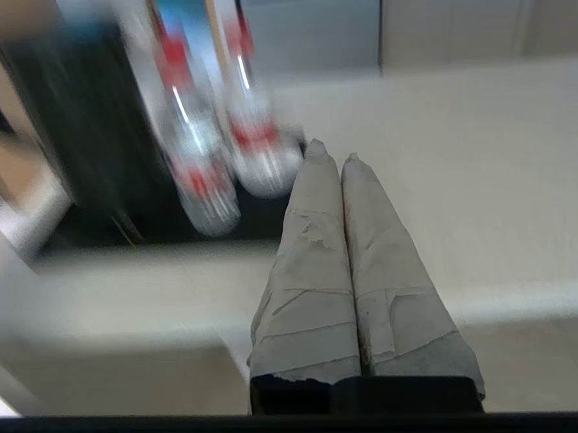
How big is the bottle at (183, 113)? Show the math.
Physical size ≈ 22.1 cm
Endpoints: (162, 46), (221, 234)
Apparent size = √((221 − 162)² + (234 − 46)²) = 197 px
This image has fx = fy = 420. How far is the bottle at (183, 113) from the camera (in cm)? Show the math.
Distance = focal length × physical size / apparent size = 420 × 22.1 / 197 = 47.1 cm
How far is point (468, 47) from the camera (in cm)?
204.4
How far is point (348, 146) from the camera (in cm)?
62.7
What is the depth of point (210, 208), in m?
0.522
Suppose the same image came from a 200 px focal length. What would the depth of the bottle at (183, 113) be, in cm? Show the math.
Distance = focal length × physical size / apparent size = 200 × 22.1 / 197 = 22.4 cm
